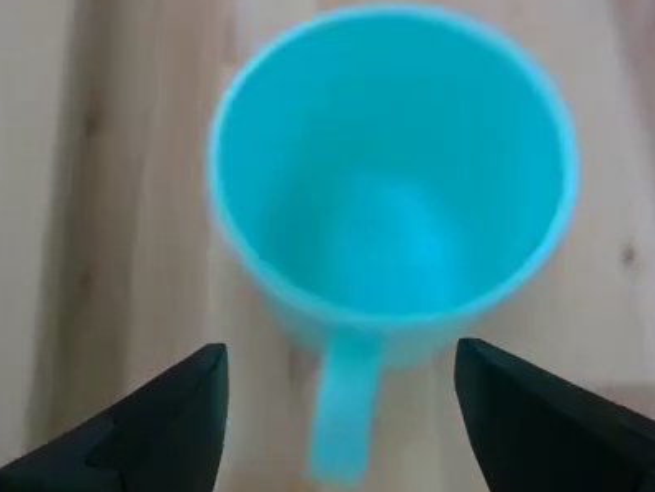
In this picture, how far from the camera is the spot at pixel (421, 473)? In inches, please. It's roughly 7.3 inches from the lens.
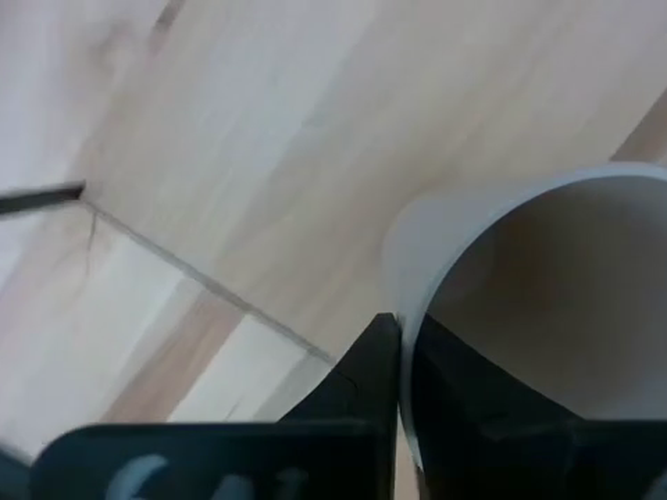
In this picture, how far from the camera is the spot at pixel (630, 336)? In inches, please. It's roughly 4.9 inches from the lens.
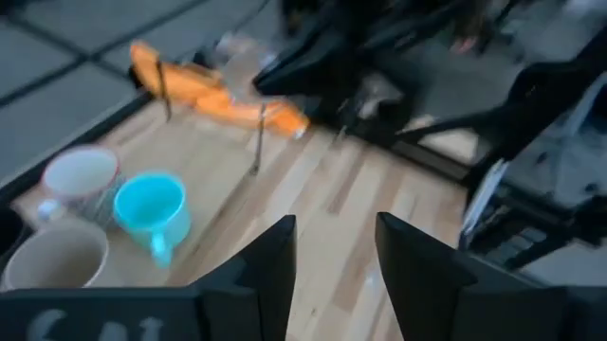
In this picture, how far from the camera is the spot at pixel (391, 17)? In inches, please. It's roughly 10.3 inches from the lens.
